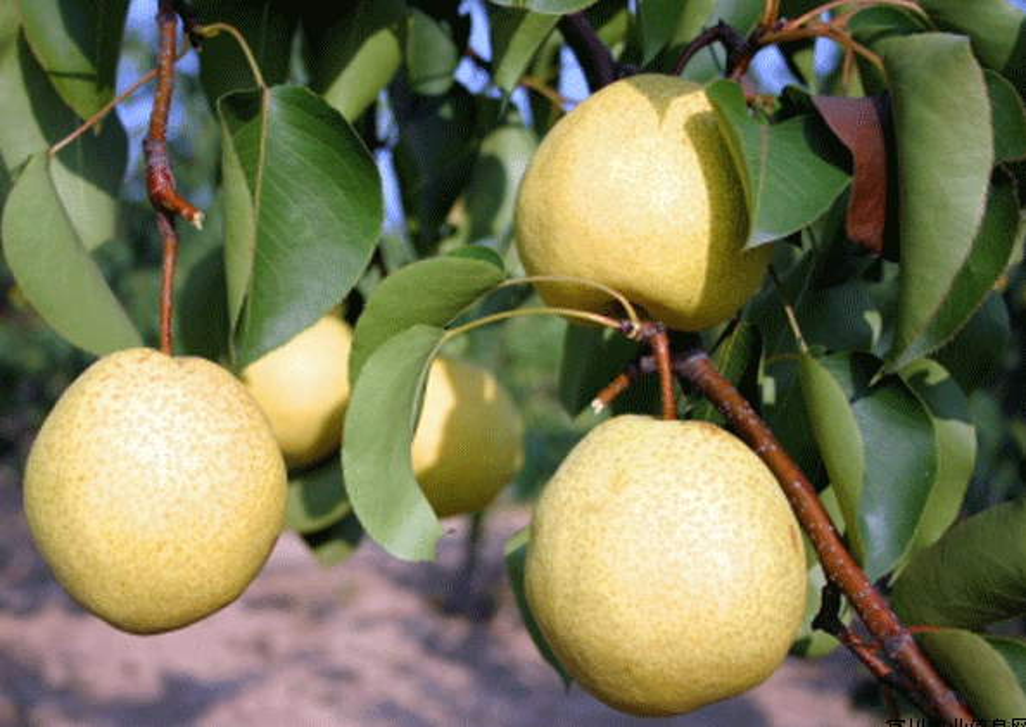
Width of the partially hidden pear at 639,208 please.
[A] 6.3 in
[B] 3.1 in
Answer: B
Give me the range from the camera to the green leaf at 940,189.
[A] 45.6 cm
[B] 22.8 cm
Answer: A
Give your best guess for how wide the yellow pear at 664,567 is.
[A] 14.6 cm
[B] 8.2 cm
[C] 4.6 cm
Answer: B
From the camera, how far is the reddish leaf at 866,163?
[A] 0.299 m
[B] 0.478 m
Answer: B
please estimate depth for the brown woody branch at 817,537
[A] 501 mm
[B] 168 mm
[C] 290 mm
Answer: A
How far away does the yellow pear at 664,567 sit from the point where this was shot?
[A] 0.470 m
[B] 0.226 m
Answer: A
